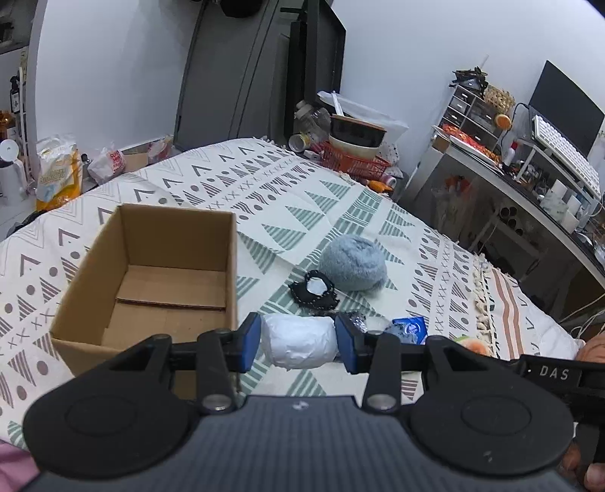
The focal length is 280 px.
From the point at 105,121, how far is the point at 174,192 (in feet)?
3.550

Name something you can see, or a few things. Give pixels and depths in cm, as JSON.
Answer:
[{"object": "cluttered desk", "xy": [529, 182], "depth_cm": 69.4}, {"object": "fluffy blue-grey ball", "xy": [354, 263], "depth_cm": 35.9}, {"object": "patterned bedspread", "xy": [303, 197], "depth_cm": 58.8}]

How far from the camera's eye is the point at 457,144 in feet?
1.861

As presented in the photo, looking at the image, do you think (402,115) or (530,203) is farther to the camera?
(402,115)

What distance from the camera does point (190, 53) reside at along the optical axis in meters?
1.241

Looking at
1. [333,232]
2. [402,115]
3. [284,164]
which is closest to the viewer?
[333,232]

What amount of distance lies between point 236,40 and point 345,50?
58.6cm

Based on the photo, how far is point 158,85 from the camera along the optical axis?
3.996 feet

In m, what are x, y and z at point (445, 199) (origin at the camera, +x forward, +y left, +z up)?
(0.920, -0.535, 0.193)

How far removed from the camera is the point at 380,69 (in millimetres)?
925

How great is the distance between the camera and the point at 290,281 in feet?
1.295

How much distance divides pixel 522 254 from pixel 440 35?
0.929 metres

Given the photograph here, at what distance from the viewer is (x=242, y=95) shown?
1260mm

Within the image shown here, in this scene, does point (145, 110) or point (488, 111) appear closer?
point (488, 111)

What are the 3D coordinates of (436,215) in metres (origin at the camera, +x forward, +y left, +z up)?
(0.966, -0.517, 0.136)

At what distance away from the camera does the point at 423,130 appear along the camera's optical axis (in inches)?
38.07

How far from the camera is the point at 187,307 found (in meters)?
0.313

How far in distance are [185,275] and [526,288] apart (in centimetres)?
116.7
